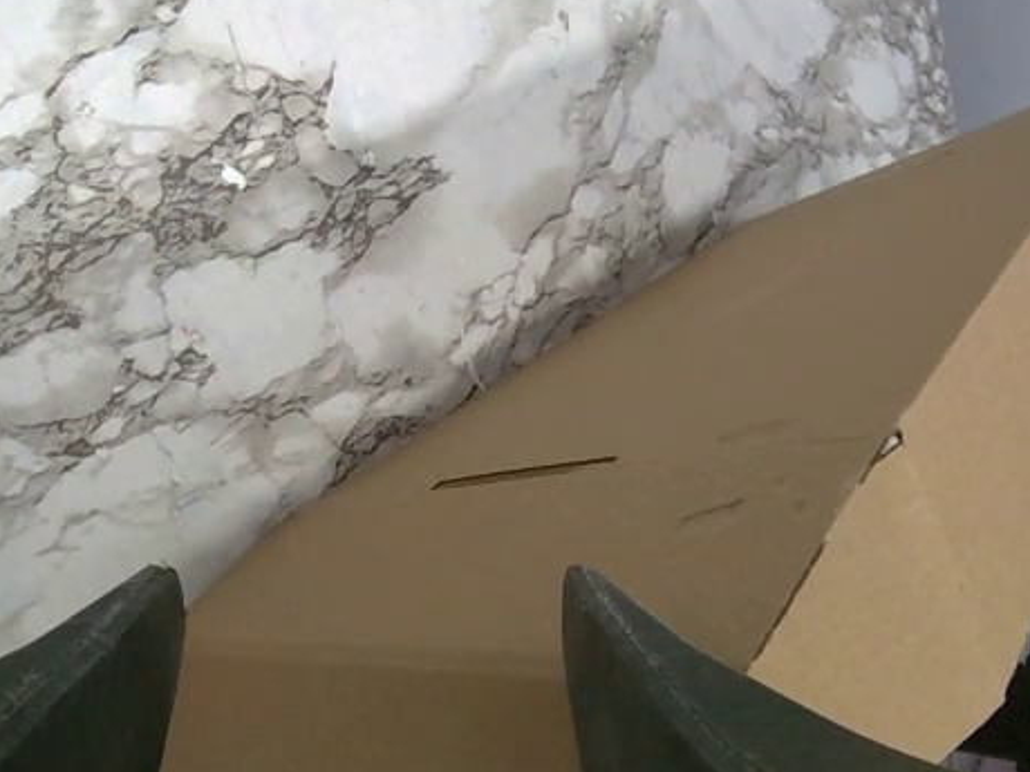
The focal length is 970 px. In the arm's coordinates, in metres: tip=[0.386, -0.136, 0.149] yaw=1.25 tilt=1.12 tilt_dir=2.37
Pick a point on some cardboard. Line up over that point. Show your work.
Cardboard: at (793, 444)
Going straight down, the gripper lands at: (35, 568)
Error right in the image ~ 0.082 m
Error up in the image ~ 0.026 m
Image right, in the arm's axes = (cos(yaw), sin(yaw)) = (cos(1.25), sin(1.25)) = (0.315, 0.949)
Image up, in the arm's axes = (-sin(yaw), cos(yaw)) = (-0.949, 0.315)
Move = error right * image right + error up * image up = 0.082 * (0.315, 0.949) + 0.026 * (-0.949, 0.315) = (0.001, 0.086) m
Goal = tip + move = (0.386, -0.136) + (0.001, 0.086) = (0.387, -0.050) m
Distance to move = sqrt(0.001**2 + 0.086**2) = 0.086 m
Lined up before moving (within 0.02 m)? 0.086 >= 0.02, so no
